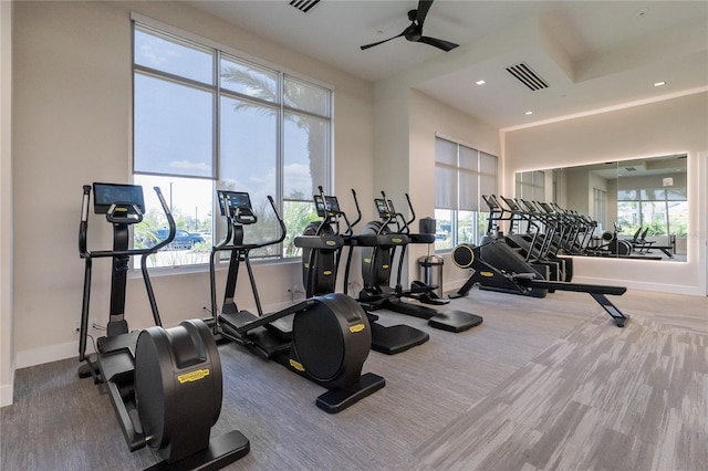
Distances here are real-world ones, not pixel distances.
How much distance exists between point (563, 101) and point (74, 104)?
7.51 m

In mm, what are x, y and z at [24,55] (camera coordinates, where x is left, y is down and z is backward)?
(2972, -1623, -3059)

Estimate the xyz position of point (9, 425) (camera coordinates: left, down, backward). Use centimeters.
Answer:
(219, 121, -215)

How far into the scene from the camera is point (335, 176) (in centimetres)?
566

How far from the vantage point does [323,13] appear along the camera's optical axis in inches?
168

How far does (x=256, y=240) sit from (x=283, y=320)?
152cm

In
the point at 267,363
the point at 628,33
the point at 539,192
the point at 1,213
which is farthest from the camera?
the point at 539,192

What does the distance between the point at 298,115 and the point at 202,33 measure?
5.16 feet

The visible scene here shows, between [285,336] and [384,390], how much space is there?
114 centimetres

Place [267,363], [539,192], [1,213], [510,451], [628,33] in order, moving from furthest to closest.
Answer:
[539,192], [628,33], [267,363], [1,213], [510,451]

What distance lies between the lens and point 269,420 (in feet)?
7.28

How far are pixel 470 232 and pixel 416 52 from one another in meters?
4.13

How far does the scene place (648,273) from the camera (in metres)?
6.55

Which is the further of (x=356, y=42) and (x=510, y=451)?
(x=356, y=42)

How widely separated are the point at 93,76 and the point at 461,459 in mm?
4558

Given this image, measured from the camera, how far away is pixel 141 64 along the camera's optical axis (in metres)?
3.75

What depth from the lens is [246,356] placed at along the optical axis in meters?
3.32

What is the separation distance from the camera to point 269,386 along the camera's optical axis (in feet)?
8.86

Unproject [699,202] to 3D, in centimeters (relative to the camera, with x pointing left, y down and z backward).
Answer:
(-618, -58, -605)

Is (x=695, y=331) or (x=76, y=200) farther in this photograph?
(x=695, y=331)

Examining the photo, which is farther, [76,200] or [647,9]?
[647,9]

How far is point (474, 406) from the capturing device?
7.81ft

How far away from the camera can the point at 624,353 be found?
333cm
